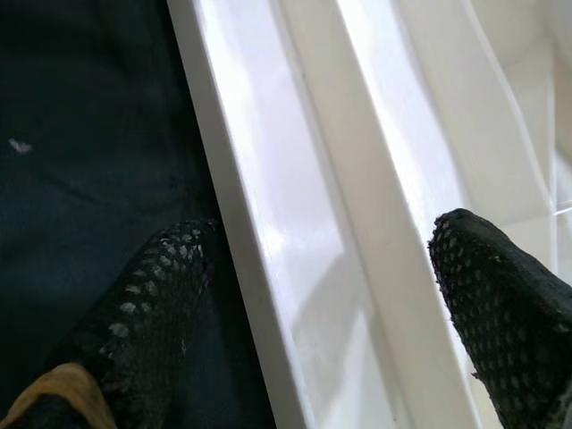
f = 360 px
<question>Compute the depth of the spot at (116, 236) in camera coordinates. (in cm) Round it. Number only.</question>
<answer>12</answer>
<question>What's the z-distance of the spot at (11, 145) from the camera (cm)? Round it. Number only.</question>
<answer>11</answer>
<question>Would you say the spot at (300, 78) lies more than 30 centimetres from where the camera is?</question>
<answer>Nope.</answer>
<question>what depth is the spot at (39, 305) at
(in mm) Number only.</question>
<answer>105</answer>
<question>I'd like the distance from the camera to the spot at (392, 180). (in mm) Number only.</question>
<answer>130</answer>
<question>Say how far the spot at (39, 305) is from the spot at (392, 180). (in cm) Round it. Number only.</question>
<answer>12</answer>
